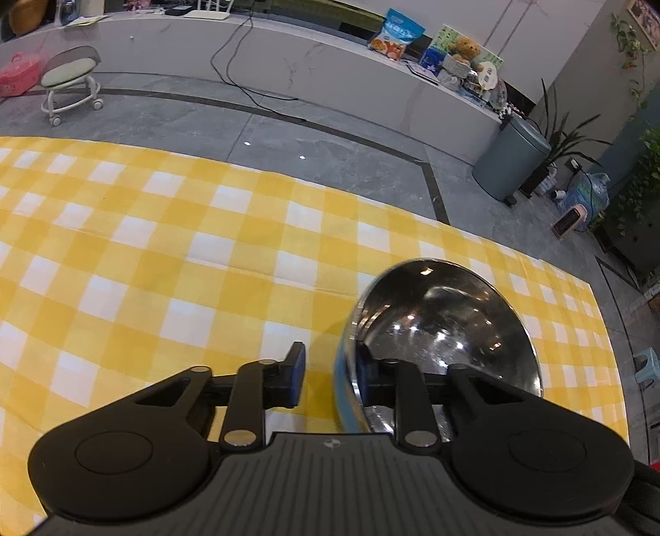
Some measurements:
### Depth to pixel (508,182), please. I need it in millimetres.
1241 mm.

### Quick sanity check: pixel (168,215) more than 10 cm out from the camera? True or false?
True.

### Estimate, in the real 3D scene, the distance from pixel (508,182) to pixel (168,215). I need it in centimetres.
147 cm.

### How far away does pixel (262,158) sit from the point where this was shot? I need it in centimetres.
90 cm.

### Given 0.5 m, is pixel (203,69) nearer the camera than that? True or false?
False.

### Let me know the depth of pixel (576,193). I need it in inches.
60 in.

